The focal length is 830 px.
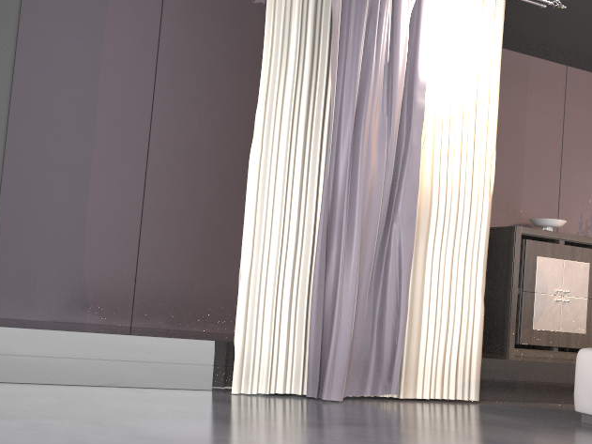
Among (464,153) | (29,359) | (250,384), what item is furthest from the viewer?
(464,153)

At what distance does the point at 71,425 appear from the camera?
10.6ft

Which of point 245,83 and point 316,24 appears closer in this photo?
point 316,24

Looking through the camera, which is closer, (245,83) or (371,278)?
(371,278)

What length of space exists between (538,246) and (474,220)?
1.56 m

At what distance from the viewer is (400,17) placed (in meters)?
5.41

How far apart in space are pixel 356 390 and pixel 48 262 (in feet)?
7.26

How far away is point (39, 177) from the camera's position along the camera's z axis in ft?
18.1

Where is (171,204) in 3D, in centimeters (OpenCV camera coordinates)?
(-91, -13, 598)

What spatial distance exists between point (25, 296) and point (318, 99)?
2.32 meters

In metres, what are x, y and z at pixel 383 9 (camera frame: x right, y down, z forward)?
(0.55, -1.34, 5.33)

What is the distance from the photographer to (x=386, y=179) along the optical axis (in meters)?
5.35

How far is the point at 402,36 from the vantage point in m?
5.42

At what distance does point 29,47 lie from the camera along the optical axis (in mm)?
5525

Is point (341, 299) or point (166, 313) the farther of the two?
point (166, 313)

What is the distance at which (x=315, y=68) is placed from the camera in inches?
208

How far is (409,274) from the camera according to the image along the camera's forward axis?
5356 millimetres

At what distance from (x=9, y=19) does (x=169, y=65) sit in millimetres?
1156

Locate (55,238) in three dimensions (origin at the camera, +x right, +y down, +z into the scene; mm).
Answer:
(-1633, 114, 5549)

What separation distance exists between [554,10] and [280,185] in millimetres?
2946

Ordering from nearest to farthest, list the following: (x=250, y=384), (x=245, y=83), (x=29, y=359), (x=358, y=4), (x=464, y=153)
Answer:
(x=29, y=359) → (x=250, y=384) → (x=358, y=4) → (x=464, y=153) → (x=245, y=83)

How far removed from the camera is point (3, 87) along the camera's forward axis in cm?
544

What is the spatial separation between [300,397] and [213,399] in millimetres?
715
